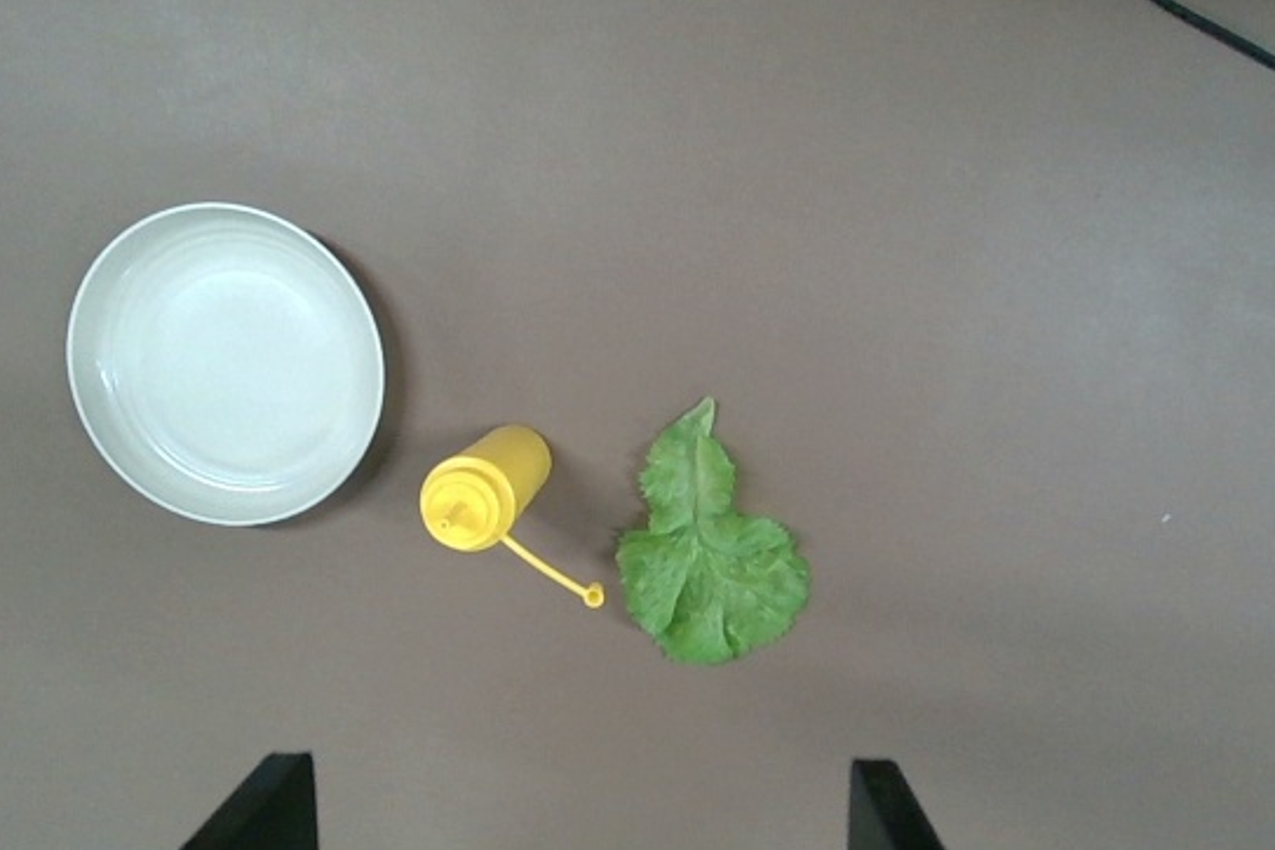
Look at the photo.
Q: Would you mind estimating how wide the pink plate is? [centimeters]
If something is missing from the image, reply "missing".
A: missing
Q: Locate a yellow squeeze bottle and estimate the distance from the camera (centimeters). If something is missing from the image, reply "missing".
A: x=482, y=491, 43.5 cm
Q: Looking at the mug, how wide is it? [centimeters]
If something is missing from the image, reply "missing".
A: missing
Q: Give the pixel coordinates of the beige plate. If something is missing from the image, reply "missing".
A: x=228, y=360
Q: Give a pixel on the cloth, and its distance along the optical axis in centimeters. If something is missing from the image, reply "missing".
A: missing
Q: Camera-to-lettuce leaf range? [centimeters]
If something is missing from the image, reply "missing".
A: 57.5 cm
